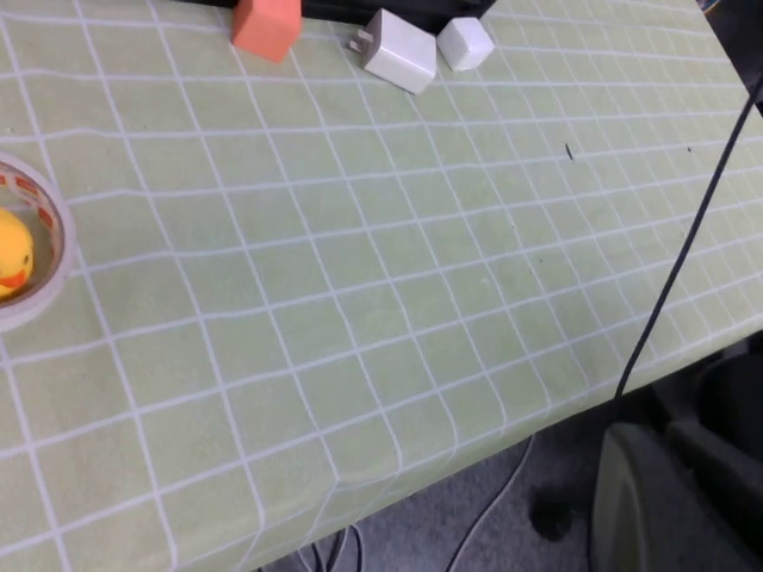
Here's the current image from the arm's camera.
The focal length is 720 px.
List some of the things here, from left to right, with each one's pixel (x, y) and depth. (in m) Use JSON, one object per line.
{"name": "orange block", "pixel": [266, 29], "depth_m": 0.485}
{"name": "white power adapter", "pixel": [391, 48], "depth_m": 0.545}
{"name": "white cube", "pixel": [464, 43], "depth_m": 0.606}

